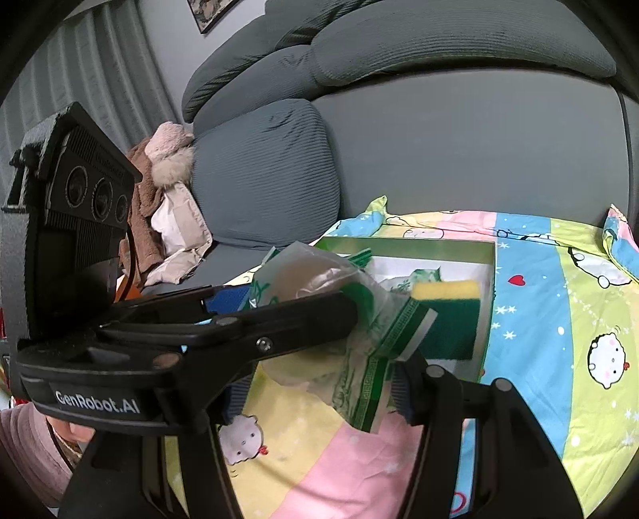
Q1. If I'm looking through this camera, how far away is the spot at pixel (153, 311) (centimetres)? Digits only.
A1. 10.6

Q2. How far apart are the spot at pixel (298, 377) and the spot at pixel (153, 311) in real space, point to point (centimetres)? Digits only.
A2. 8.4

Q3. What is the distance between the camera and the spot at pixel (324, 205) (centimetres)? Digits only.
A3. 51.4

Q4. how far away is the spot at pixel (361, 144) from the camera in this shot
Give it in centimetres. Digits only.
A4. 51.9

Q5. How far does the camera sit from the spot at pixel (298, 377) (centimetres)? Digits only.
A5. 11.0

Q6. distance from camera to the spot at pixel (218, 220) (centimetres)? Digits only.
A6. 62.7

